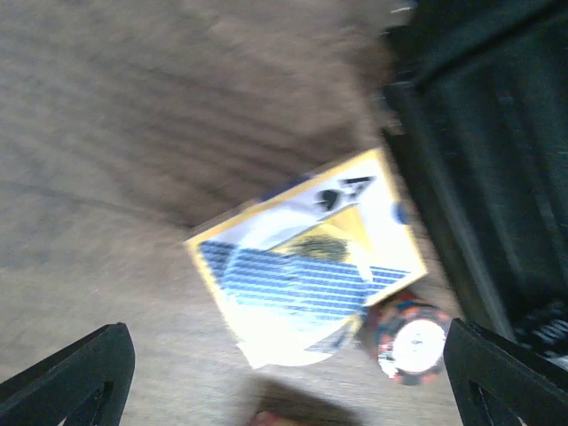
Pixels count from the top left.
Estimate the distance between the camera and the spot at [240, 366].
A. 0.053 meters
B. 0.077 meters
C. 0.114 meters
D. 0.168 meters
D
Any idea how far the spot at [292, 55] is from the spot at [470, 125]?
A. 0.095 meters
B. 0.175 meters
A
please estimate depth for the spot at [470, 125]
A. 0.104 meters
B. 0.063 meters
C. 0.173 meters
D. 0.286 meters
C
